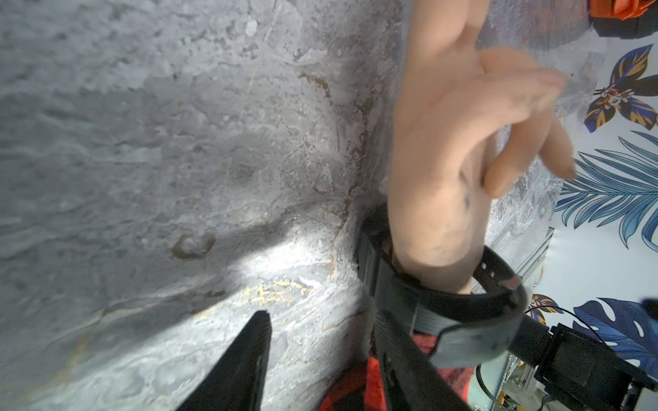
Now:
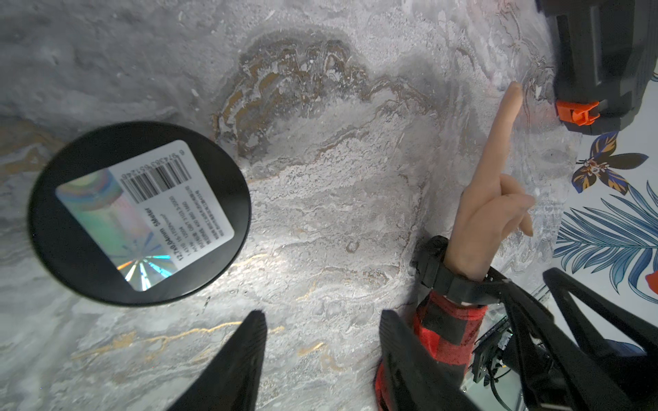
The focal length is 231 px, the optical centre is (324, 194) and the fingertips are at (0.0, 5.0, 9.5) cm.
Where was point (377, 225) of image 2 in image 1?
[259, 192]
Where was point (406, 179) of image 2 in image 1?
[325, 88]
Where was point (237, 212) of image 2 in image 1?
out of view
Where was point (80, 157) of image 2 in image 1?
out of view
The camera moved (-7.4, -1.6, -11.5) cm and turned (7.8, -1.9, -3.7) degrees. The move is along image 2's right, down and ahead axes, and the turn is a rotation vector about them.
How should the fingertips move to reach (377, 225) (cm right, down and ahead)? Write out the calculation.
In image 1: (259, 192)
Lens distortion: small
Corrected for the turn = (259, 192) rotated by (-7.8, 1.9, 3.7) degrees = (266, 220)
Shift in x = 266 - 377 = -111 px
Pixels from centre = 266 - 324 = -58 px
Depth = (focal length * move right - pixels from centre * move ahead) / shift = (231 * (-7.4) - (-58) * (-11.5)) / (-111) = (-1709.4 - 667) / (-111) = -2376.4 / (-111) = 21.4 cm
Right of the camera: about 4.9 cm
Down from the camera: about 2.7 cm
From the fingertips = (right, down, depth) - fingertips = (4.9, 2.7, 21.4) - (0.0, 5.0, 9.5) = (4.9, -2.3, 11.9) cm
Between the fingers? no
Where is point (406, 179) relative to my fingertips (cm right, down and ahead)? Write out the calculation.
In image 1: (325, 88)
Lens distortion: small
Corrected for the turn = (325, 88) rotated by (-7.8, 1.9, 3.7) degrees = (338, 124)
Shift in x = 338 - 406 = -68 px
Pixels from centre = 338 - 324 = 14 px
Depth = (focal length * move right - pixels from centre * move ahead) / shift = (231 * (-7.4) - 14 * (-11.5)) / (-68) = (-1709.4 - (-161)) / (-68) = -1548.4 / (-68) = 22.8 cm
Right of the camera = (x - centre x) * depth / focal length = (406 - 324) * 22.8 / 231 = 8.1 cm
Down from the camera = (y - centre y) * depth / focal length = (179 - 194) * 22.8 / 231 = -1.5 cm
From the fingertips = (right, down, depth) - fingertips = (8.1, -1.5, 22.8) - (0.0, 5.0, 9.5) = (8.1, -6.5, 13.3) cm
Between the fingers? no
